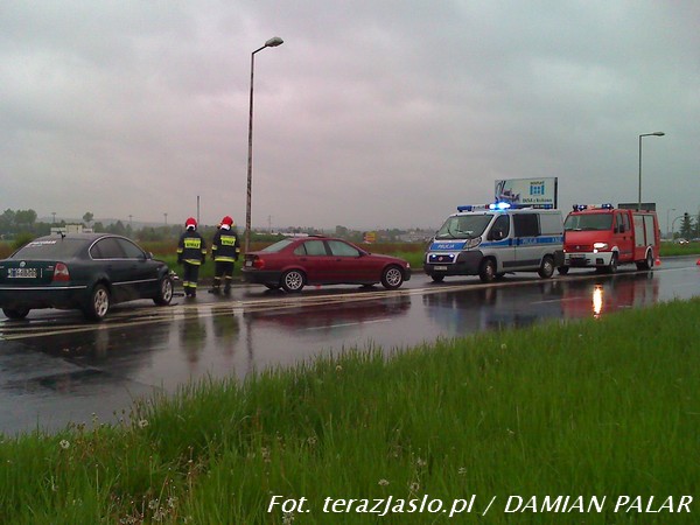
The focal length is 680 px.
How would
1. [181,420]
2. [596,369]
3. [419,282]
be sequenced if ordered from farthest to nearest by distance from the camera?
[419,282] > [596,369] > [181,420]

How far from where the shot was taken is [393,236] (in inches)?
1474

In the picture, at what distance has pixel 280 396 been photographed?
17.2ft

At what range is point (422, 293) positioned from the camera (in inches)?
696

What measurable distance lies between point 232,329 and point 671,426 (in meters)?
8.24

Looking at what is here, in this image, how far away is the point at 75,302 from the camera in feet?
37.5

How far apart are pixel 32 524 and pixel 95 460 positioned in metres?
0.87

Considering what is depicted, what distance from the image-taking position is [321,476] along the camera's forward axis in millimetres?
3539

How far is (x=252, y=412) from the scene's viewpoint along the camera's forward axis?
16.3 ft

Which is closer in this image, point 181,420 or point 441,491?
point 441,491

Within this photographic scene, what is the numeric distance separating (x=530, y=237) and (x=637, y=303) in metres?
7.24

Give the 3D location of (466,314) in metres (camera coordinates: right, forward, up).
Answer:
(2.30, 13.58, -1.03)

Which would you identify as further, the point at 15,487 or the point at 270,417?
the point at 270,417

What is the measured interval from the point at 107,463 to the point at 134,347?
5721 mm

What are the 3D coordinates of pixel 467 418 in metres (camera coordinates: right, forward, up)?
(0.78, 4.55, -1.04)

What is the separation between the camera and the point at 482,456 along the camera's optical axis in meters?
3.75

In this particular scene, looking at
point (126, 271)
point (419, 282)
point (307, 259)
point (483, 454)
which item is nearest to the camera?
point (483, 454)

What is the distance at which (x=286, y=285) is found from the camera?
17.4m

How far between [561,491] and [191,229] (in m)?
14.4

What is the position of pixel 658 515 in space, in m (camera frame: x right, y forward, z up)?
(1.39, 3.08, -1.14)

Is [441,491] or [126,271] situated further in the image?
[126,271]

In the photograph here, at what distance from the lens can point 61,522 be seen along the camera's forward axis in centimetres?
315

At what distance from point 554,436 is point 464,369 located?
2068 millimetres
